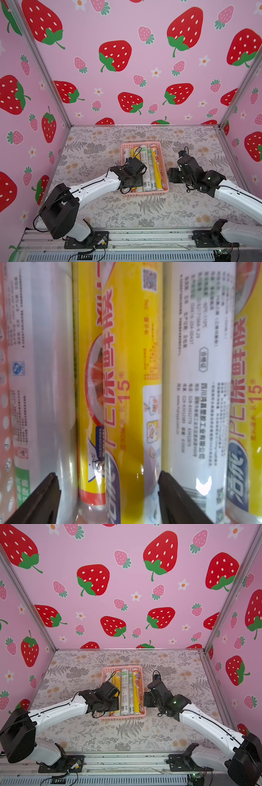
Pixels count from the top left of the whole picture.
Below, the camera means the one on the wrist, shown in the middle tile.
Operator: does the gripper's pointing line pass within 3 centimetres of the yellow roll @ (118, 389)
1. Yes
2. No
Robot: 2
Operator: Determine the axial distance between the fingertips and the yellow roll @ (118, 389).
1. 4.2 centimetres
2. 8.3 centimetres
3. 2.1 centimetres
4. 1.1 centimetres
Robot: 3
